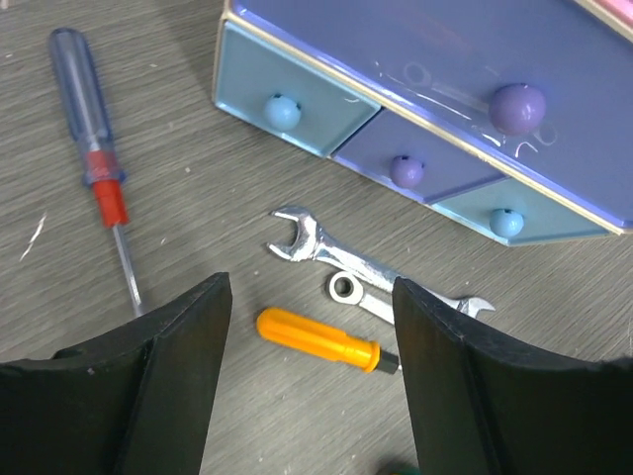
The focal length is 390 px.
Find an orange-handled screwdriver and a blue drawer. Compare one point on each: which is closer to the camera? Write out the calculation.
Orange-handled screwdriver: at (282, 327), depth ≈ 21.2 cm
Blue drawer: at (264, 86), depth ≈ 19.1 cm
Compare the depths: 19.1 < 21.2
Closer to the camera: blue drawer
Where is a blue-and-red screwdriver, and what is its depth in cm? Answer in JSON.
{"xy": [69, 49], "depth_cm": 19.3}
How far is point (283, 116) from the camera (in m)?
0.194
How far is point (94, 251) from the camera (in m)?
0.201
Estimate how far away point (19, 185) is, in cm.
19.4
